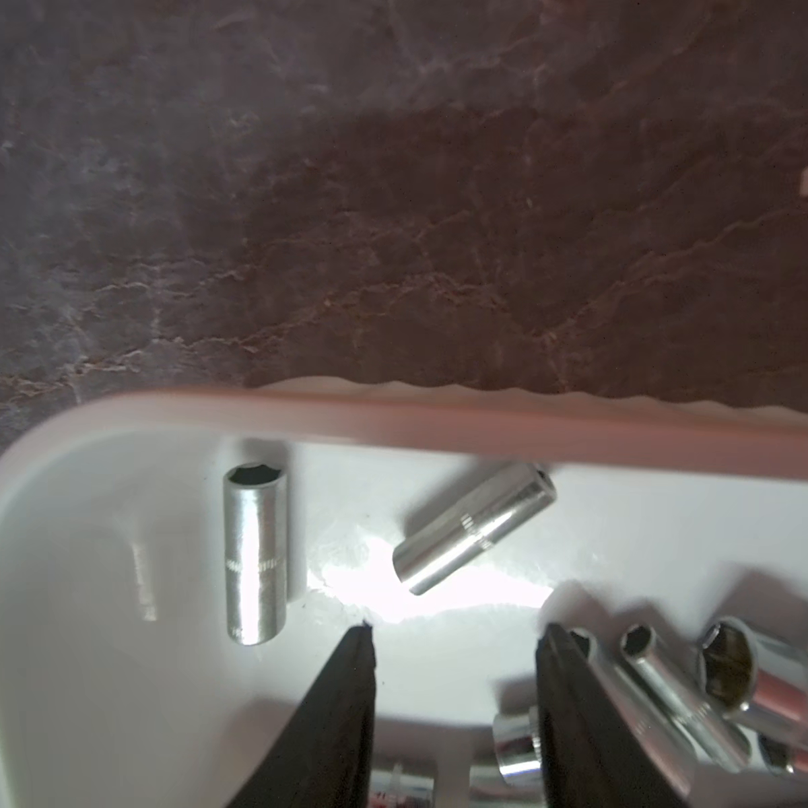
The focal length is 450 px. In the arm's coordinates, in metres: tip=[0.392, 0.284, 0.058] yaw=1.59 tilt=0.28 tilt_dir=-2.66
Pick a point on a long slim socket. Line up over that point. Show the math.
Long slim socket: at (683, 702)
Going straight down, the gripper lands at: (468, 559)
Gap right in the picture: about 0.059 m
Gap up in the picture: about -0.031 m
Picture right, in the arm's axes = (cos(yaw), sin(yaw)) = (cos(1.59), sin(1.59)) = (-0.019, 1.000)
Picture up, in the arm's axes = (-sin(yaw), cos(yaw)) = (-1.000, -0.019)
Move = gap right * picture right + gap up * picture up = 0.059 * (-0.019, 1.000) + (-0.031) * (-1.000, -0.019) = (0.030, 0.060) m
Target = tip + move = (0.392, 0.284) + (0.030, 0.060) = (0.422, 0.344) m
Length of the move = sqrt(0.030^2 + 0.060^2) = 0.067 m
Lined up already (within 0.02 m)? 0.067 >= 0.02, so no
